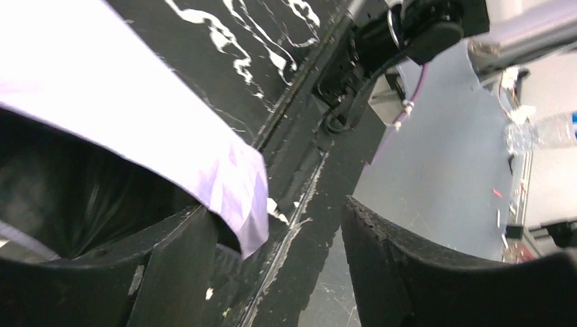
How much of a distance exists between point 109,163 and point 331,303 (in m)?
0.24

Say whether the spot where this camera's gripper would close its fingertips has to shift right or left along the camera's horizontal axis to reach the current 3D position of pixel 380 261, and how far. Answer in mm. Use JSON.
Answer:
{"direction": "right", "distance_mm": 33}

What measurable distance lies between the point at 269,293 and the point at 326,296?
6.8 centimetres

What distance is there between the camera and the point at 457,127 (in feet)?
1.61

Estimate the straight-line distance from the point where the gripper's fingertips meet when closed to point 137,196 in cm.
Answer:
11.8

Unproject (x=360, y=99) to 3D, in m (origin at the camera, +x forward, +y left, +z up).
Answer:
(0.344, -0.090, 0.078)

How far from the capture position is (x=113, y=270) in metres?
0.06

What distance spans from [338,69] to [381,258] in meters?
0.28

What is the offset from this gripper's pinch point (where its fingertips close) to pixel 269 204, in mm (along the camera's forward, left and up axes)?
(122, 11, -17)

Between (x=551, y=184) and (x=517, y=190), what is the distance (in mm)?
1486

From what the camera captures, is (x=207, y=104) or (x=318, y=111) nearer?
(x=207, y=104)

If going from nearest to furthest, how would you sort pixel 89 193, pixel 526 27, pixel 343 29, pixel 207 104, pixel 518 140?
pixel 89 193, pixel 207 104, pixel 343 29, pixel 526 27, pixel 518 140

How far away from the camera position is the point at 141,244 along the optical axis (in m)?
0.08

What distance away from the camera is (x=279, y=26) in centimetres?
30.1

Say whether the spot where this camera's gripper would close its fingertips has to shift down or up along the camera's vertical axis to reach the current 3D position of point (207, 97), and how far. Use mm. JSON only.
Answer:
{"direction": "up", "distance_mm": 76}

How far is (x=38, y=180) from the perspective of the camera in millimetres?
179

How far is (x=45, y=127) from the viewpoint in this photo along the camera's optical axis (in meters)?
0.18

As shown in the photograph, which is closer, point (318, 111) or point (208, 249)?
point (208, 249)

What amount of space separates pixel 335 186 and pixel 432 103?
0.25 m

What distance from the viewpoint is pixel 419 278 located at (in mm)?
67

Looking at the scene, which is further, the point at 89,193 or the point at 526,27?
the point at 526,27

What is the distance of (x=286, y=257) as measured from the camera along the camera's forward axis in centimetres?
27.2

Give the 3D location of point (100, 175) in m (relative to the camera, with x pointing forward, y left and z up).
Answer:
(0.198, 0.124, -0.006)

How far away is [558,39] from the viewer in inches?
18.77

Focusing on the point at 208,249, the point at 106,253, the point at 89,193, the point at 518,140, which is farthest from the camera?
the point at 518,140

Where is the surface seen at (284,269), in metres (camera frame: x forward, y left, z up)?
(0.270, -0.001, -0.094)

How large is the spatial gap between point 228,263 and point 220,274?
0.01 meters
